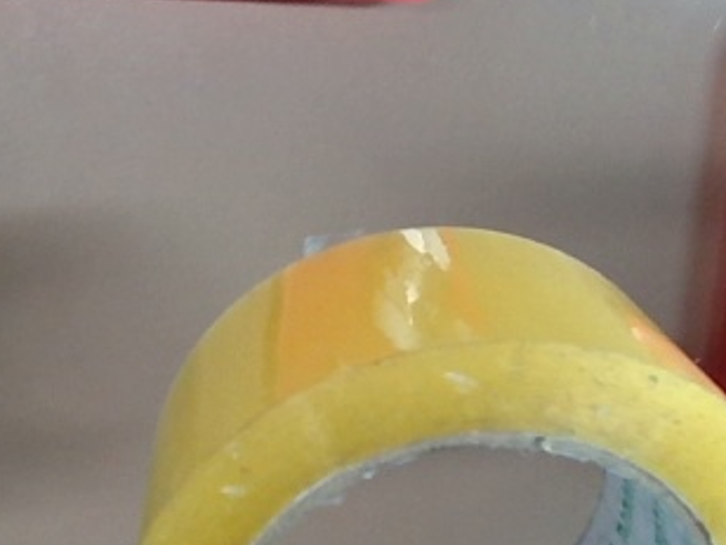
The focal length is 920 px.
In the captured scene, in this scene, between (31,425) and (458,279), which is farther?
(31,425)

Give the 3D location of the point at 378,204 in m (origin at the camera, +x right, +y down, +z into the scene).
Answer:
(0.006, -0.033, 0.450)

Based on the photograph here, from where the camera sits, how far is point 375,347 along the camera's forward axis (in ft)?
0.419

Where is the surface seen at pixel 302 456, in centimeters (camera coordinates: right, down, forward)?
(-0.9, 2.6, 12.8)

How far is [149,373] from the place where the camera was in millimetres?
407

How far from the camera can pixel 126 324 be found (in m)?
0.395

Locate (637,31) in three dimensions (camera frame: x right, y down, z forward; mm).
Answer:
(146, -130, 512)

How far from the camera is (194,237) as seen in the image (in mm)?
402

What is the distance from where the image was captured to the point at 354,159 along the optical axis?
1.432 feet

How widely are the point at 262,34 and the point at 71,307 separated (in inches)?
5.70

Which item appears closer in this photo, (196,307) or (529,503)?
(196,307)

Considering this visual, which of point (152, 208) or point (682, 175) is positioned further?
point (682, 175)

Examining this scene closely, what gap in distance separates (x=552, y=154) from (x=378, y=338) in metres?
0.391

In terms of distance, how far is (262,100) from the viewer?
15.88 inches

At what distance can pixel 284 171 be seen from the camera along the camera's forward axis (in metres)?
0.418

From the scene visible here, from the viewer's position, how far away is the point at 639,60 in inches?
20.39

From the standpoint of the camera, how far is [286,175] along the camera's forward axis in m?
0.419

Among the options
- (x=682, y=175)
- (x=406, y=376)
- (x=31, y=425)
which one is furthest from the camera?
(x=682, y=175)

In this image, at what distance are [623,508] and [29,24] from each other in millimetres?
277

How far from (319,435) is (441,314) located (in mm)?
24

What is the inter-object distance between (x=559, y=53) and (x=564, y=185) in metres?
0.071

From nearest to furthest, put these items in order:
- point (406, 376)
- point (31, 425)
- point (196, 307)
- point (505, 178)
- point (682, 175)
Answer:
point (406, 376), point (31, 425), point (196, 307), point (505, 178), point (682, 175)

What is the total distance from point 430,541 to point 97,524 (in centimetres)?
19.9
